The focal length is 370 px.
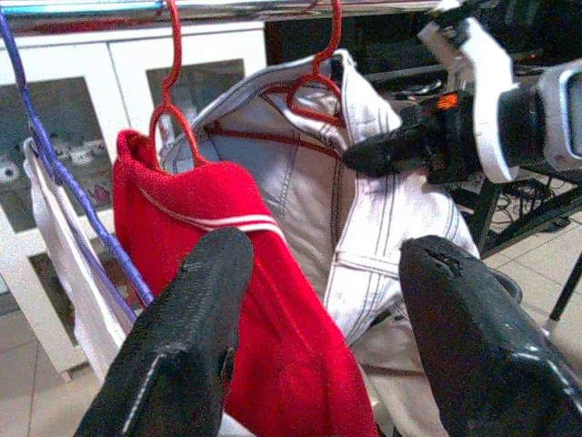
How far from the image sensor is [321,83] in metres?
0.306

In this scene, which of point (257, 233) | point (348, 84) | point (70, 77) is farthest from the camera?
point (70, 77)

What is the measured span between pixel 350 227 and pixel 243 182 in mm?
100

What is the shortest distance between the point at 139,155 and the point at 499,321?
0.293m

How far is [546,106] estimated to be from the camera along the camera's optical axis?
197 mm

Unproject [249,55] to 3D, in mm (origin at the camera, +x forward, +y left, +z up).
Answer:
(883, 113, 406)

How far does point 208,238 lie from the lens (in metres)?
0.088

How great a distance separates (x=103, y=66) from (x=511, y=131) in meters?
0.787

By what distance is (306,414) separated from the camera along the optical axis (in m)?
0.182

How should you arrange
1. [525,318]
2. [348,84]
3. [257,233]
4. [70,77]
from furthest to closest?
[70,77] → [348,84] → [257,233] → [525,318]

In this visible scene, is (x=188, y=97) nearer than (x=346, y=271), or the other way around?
(x=346, y=271)

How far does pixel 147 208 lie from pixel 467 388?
0.761ft

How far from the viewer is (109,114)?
2.552 feet

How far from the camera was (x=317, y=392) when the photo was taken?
17.9cm

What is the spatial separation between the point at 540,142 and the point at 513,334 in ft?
0.604

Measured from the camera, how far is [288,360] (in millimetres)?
187

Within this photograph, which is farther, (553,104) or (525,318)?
(553,104)

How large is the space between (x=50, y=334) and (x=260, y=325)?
926mm

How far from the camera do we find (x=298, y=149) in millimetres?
354

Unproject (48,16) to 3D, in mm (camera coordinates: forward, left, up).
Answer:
(180, 124, 103)

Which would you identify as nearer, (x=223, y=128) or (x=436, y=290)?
(x=436, y=290)

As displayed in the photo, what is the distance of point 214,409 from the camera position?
68mm

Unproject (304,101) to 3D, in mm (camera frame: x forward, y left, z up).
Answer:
(329, -7, 109)
